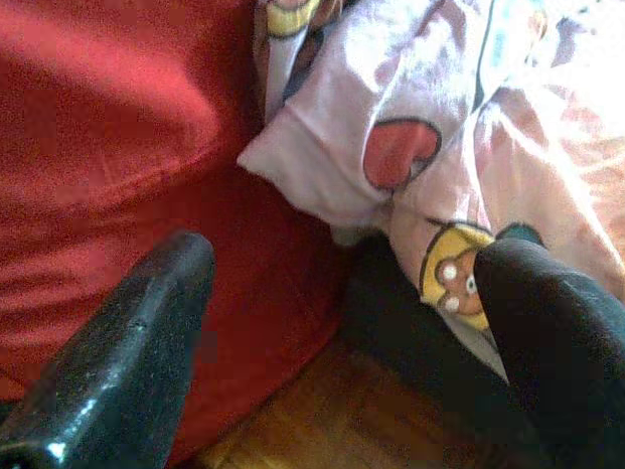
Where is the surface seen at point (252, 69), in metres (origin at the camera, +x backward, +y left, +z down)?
(-0.265, 0.040, -0.108)

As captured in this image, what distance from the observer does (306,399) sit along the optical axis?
59.4 centimetres

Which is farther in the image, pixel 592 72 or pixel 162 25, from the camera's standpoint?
pixel 592 72

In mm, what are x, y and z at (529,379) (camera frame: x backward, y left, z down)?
(-79, -43, 29)

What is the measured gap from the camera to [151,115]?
0.687ft

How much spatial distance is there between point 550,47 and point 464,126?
0.116 m

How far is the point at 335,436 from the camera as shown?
575 mm

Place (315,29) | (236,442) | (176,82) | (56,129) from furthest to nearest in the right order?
1. (236,442)
2. (315,29)
3. (176,82)
4. (56,129)

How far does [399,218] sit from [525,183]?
0.309 ft

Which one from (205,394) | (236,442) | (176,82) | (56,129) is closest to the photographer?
(56,129)

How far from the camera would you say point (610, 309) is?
0.065 meters

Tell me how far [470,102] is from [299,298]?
33.7 centimetres

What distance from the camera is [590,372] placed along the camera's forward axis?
6.3 centimetres

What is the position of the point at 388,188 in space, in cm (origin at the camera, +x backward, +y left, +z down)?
(-30.8, -5.8, -3.5)

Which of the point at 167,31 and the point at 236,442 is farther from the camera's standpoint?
the point at 236,442

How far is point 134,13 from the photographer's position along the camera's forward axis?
17.3 centimetres

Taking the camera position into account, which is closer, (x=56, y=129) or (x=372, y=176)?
(x=56, y=129)

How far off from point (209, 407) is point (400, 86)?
423 millimetres

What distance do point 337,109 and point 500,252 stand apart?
0.187 m

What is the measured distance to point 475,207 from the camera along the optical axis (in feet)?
0.902

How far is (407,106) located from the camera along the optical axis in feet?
0.861

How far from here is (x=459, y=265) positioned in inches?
10.86

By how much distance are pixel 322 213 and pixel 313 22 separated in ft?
0.446
